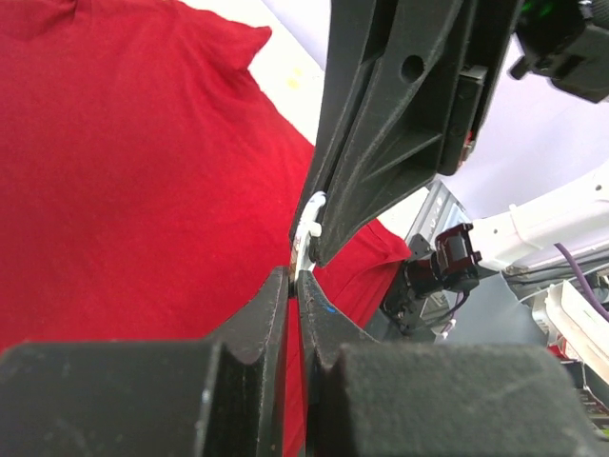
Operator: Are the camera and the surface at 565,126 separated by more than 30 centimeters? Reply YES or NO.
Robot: YES
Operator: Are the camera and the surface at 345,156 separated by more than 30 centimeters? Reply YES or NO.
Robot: NO
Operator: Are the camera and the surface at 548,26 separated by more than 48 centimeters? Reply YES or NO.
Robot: NO
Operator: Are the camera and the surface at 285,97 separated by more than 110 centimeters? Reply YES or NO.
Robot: NO
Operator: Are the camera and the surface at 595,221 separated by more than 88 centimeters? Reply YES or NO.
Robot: NO
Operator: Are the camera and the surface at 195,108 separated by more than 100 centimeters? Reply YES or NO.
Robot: NO
